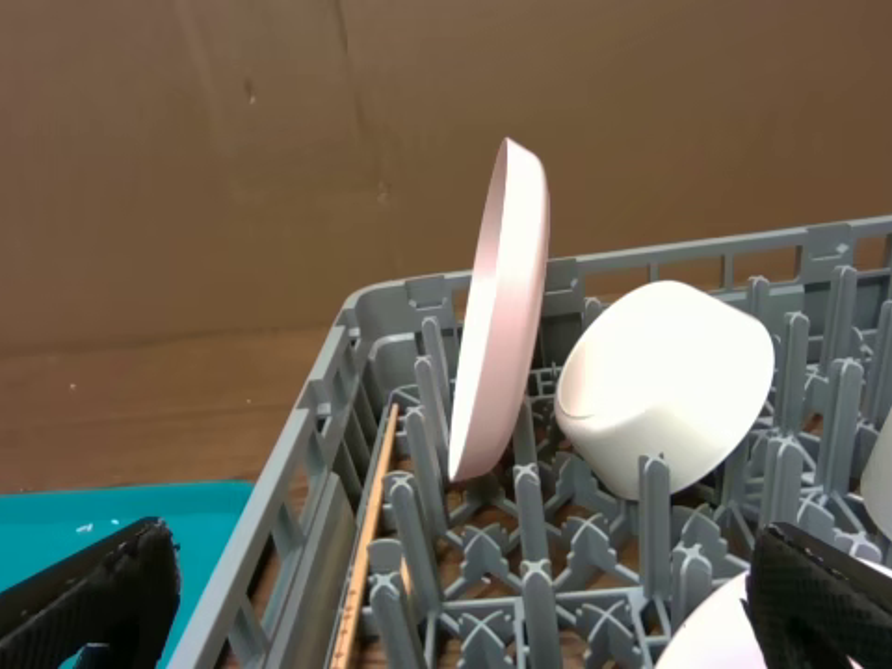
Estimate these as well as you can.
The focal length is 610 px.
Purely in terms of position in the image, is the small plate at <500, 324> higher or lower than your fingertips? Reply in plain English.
In the image, the small plate at <500, 324> appears higher than the fingertips.

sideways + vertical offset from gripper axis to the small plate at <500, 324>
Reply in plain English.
Go 1.5 cm right and 2.6 cm down.

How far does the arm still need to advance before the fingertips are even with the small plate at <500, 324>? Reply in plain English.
Around 14.9 cm to go.

